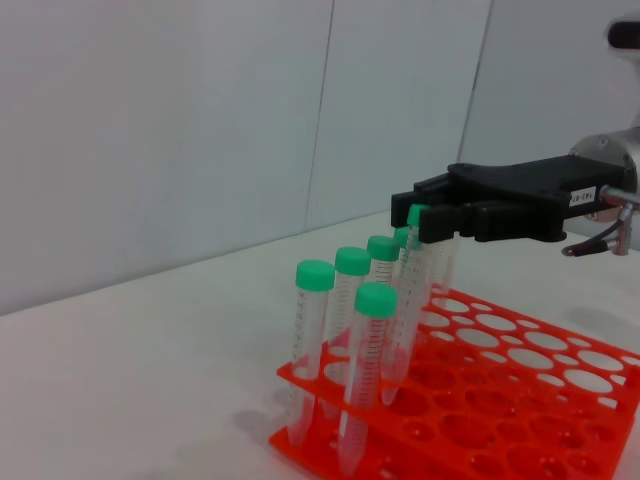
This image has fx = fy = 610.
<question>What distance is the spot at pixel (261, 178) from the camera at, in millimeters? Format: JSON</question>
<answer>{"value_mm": 656}</answer>
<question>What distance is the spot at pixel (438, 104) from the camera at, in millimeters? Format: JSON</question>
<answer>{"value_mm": 906}</answer>
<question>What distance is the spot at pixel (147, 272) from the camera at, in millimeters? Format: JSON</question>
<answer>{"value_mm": 572}</answer>
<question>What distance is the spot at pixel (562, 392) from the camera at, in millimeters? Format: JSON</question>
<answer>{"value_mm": 373}</answer>
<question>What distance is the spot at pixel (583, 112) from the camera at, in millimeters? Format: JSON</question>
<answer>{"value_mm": 890}</answer>
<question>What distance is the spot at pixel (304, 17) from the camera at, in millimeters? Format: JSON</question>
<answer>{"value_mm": 627}</answer>
